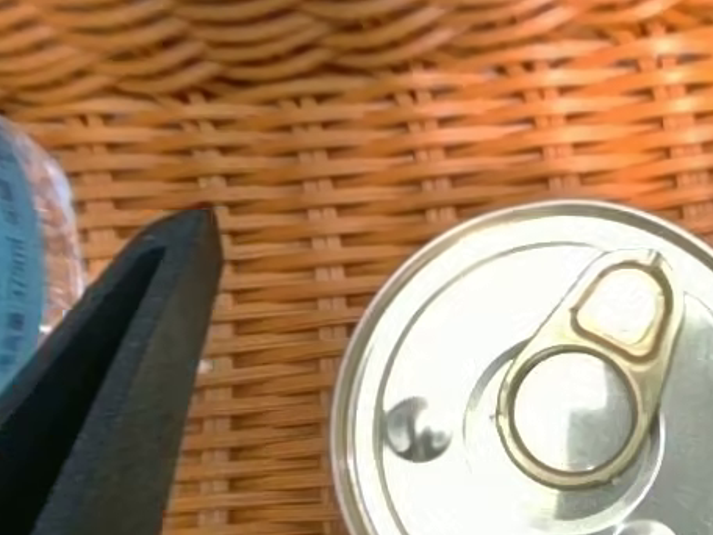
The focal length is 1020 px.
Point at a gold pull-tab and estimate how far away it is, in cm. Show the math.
Position in the image: (568, 438)
Endpoints: (534, 477), (662, 258)
Size in pixels = sqrt((662 - 534)**2 + (477 - 258)**2) = 254 px
True size ~ 3.6 cm
Distance = focal length * true size / size in pixels = 1020 * 3.6 / 254 = 14.5 cm
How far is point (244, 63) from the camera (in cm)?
19.5
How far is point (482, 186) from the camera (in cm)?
19.3
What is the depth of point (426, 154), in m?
0.20
